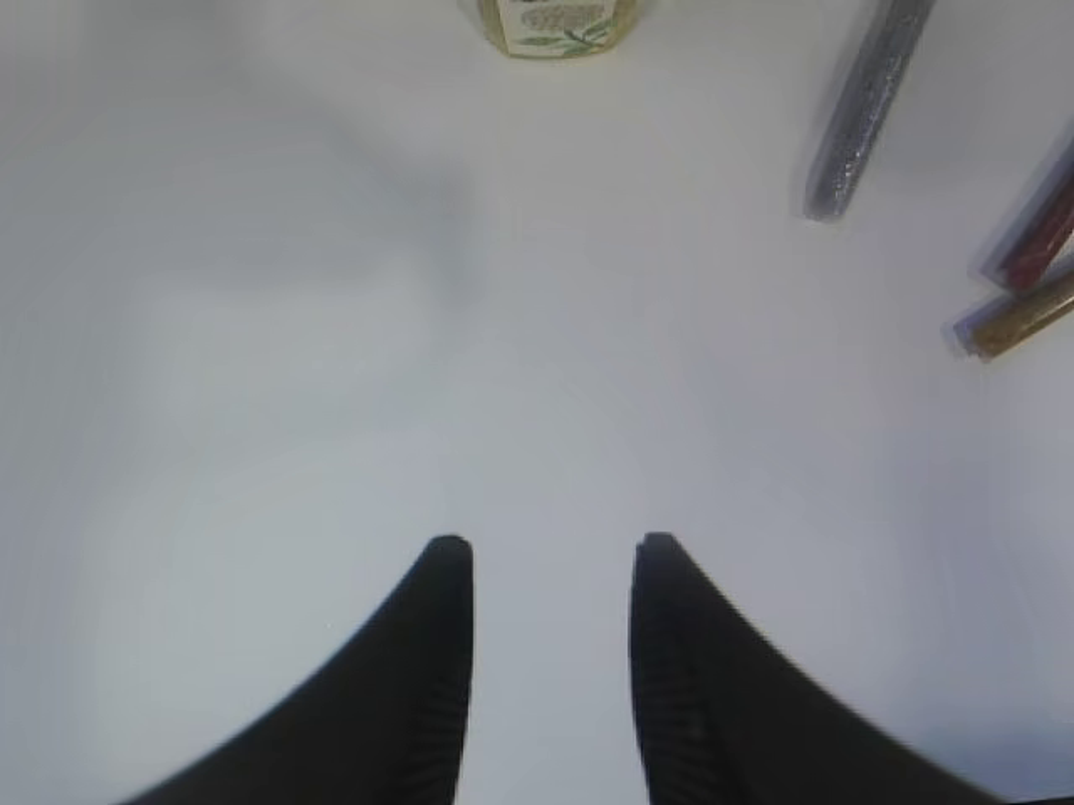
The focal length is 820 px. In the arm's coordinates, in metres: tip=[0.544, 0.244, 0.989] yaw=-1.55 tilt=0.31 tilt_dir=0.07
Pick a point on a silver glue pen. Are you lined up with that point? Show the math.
Silver glue pen: at (866, 106)
Spot straight below the gripper: (555, 431)
Gap right in the picture ≈ 0.120 m
Gap up in the picture ≈ 0.130 m
Picture right, in the arm's axes = (cos(yaw), sin(yaw)) = (cos(-1.55), sin(-1.55)) = (0.021, -1.000)
Picture up, in the arm's axes = (-sin(yaw), cos(yaw)) = (1.000, 0.021)
Move = gap right · picture right + gap up · picture up = 0.120 · (0.021, -1.000) + 0.130 · (1.000, 0.021) = (0.133, -0.117) m
New position = tip + move = (0.544, 0.244) + (0.133, -0.117) = (0.677, 0.127) m
Length of the move = √(0.133² + (-0.117)²) = 0.177 m
Lined up (within 0.02 m)? 0.177 ≥ 0.02, so no
